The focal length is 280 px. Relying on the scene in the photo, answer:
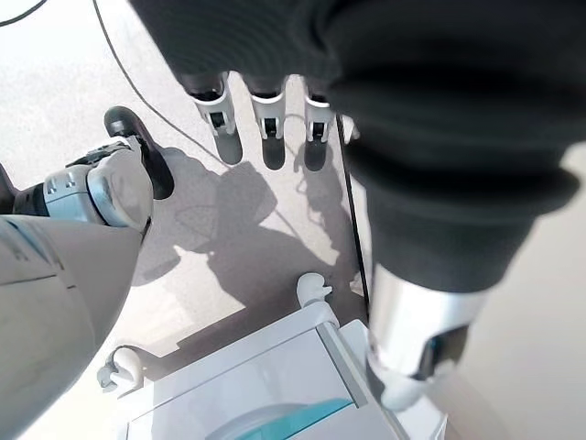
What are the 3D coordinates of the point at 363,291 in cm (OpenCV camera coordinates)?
(26.1, 16.3, 95.5)

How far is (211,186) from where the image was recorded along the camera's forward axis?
2.417ft

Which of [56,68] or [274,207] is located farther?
[274,207]

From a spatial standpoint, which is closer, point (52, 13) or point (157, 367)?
point (52, 13)

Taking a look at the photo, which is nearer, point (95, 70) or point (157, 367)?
point (95, 70)

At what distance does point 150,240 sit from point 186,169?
21.2 centimetres

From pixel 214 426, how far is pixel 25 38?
0.833 m

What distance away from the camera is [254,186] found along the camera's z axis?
0.761 metres

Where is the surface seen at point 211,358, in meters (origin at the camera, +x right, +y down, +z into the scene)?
(-0.199, 0.310, 0.763)

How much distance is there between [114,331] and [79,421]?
1.187 ft

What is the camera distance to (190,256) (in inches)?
31.02

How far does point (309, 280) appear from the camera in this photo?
88.7 centimetres

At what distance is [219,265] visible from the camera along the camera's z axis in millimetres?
815

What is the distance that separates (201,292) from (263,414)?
0.375m

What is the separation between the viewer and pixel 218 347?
905 mm

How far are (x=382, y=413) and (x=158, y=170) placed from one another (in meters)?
0.672

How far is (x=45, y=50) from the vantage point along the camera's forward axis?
21.43 inches

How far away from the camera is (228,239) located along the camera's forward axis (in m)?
0.796

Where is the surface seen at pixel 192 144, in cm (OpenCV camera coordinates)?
(-22.5, -23.5, 68.5)

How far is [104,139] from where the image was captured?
0.626m

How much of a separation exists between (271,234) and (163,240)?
289 mm
